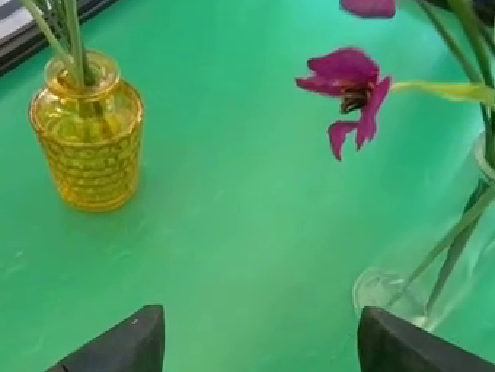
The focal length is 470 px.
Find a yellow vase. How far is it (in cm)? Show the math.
Pixel: (86, 120)
Edges: (35, 131), (140, 131)
Size in the image = 140 − 35 = 105 px
Real size ≈ 6.4 cm
Distance from the camera = focal length × real size ÷ size in the image = 470 × 6.4 ÷ 105 = 28.6 cm
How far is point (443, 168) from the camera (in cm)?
40.9
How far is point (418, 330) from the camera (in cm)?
8.3
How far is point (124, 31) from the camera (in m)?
0.476
